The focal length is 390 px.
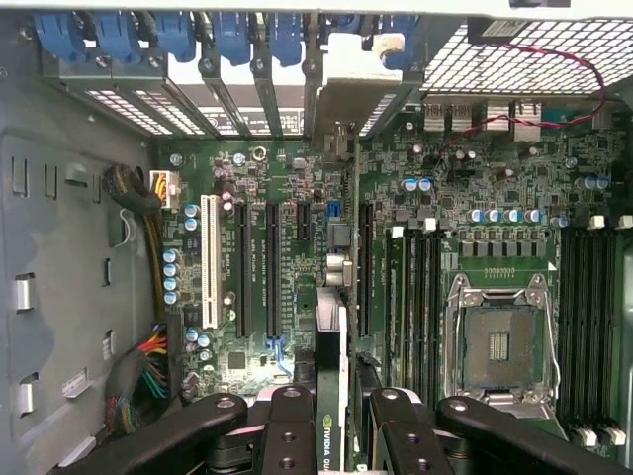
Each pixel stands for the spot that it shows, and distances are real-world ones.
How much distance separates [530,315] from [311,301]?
0.505 feet

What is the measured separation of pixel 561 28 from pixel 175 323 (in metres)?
0.249

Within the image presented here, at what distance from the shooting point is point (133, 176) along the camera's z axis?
0.215 metres

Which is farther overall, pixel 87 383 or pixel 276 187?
pixel 276 187

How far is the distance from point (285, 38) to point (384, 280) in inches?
6.77

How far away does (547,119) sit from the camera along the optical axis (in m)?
0.255

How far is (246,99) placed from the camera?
18.2cm

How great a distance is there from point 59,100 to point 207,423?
0.149 metres

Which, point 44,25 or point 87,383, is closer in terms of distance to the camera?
point 44,25

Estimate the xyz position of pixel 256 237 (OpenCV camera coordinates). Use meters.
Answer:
(-0.040, -0.003, 0.263)

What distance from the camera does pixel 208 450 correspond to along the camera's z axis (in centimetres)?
9.1

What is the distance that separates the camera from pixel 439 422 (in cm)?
9.6

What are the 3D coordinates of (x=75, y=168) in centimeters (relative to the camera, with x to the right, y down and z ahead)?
(-10.8, -3.3, 17.4)

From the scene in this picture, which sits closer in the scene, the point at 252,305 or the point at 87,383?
the point at 87,383

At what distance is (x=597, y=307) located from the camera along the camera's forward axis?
272mm

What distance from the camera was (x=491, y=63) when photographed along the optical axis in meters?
0.182

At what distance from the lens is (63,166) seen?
0.542 ft
